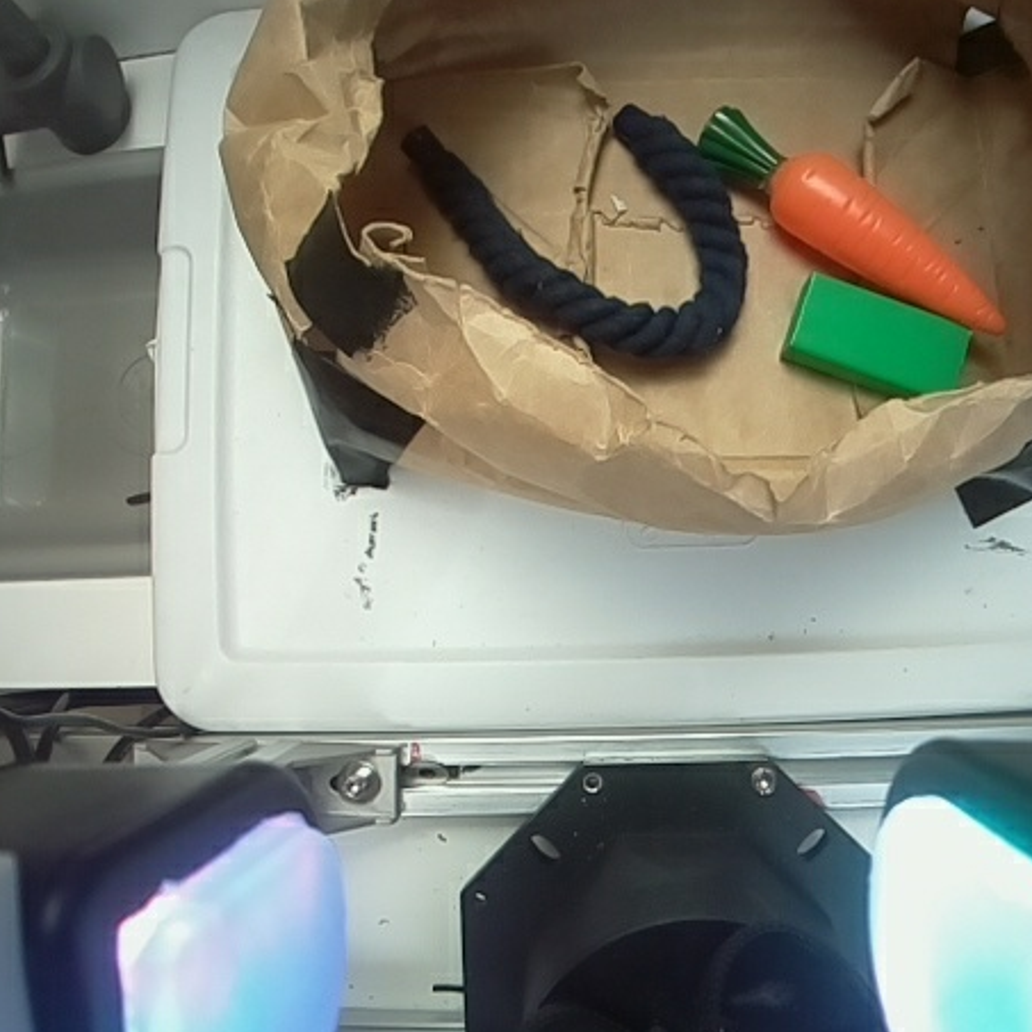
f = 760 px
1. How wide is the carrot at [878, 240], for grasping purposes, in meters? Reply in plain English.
The real-world width of the carrot at [878, 240] is close to 0.028 m.
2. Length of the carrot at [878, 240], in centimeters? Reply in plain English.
The longest visible dimension of the carrot at [878, 240] is 12.1 cm.
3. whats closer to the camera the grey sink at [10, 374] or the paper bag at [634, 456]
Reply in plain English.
Comparing how far the grey sink at [10, 374] and the paper bag at [634, 456] are from the camera, the nearer is the paper bag.
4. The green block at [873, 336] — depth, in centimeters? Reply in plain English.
Along the camera's viewing axis, the green block at [873, 336] is 26.1 cm out.
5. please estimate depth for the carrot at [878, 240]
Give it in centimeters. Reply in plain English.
From the lens, the carrot at [878, 240] is about 25.6 cm away.
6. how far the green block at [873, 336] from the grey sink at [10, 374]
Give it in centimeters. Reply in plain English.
The distance of the green block at [873, 336] from the grey sink at [10, 374] is about 38.9 cm.
